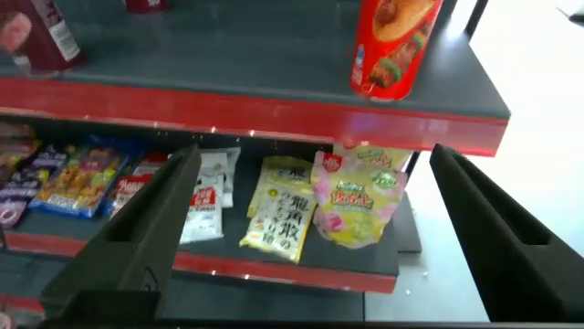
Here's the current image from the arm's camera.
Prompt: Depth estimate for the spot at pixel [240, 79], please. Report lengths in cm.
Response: Around 32.6 cm.

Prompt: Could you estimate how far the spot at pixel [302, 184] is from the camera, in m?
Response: Around 0.738 m.

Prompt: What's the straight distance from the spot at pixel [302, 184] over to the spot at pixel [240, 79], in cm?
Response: Around 44.4 cm.

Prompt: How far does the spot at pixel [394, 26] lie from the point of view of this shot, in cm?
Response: Around 24.3 cm.

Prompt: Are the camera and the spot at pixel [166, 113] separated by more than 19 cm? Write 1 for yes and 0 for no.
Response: 1

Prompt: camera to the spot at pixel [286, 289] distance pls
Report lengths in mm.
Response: Around 995 mm.

